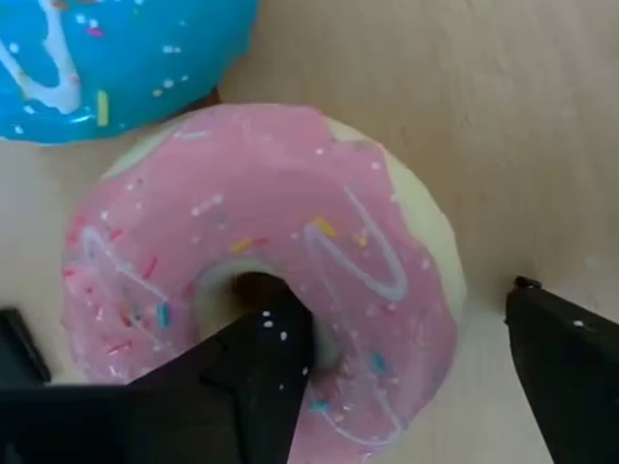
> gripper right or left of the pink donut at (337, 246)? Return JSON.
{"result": "right"}
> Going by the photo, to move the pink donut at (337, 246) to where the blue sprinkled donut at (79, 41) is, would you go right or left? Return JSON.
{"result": "left"}
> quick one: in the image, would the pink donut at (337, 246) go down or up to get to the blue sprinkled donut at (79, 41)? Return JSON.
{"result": "up"}
